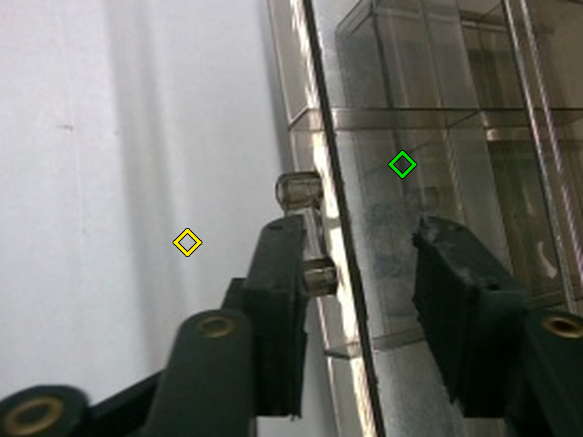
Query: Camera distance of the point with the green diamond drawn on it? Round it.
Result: Approximately 0.20 m.
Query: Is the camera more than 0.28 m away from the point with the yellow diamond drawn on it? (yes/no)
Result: No.
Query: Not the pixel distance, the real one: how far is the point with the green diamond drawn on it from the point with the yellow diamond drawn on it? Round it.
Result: Approximately 0.10 m.
